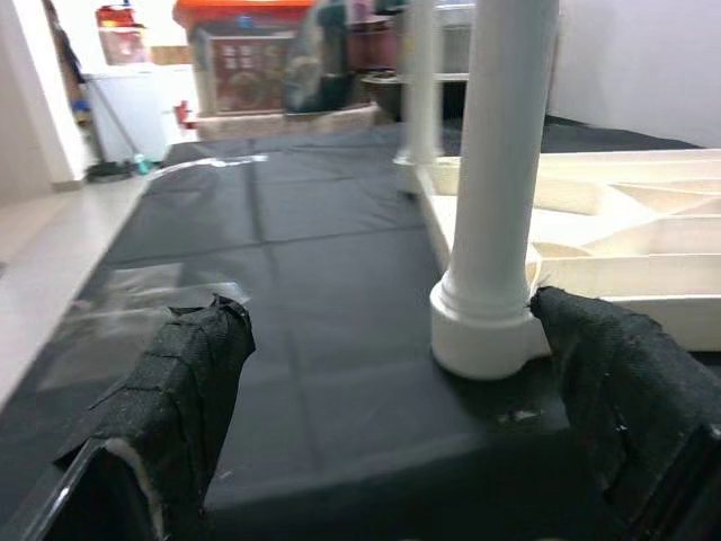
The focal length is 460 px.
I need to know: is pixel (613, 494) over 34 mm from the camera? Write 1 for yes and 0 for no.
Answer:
1
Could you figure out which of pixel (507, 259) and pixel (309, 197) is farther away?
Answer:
Pixel (309, 197)
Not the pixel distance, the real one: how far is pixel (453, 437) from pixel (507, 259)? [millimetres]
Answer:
88 mm
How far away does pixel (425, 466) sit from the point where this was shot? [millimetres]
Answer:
204 mm
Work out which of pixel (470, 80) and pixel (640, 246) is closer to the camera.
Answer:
Pixel (470, 80)
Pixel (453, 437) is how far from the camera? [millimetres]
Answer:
215 mm
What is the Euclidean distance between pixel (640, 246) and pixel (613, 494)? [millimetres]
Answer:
277 mm
